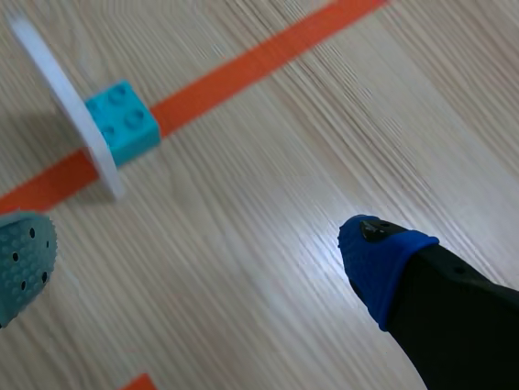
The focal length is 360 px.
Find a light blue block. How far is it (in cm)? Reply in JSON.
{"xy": [128, 128], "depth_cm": 18.3}
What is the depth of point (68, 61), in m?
0.210
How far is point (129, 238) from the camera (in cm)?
19.2
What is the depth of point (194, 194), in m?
0.200
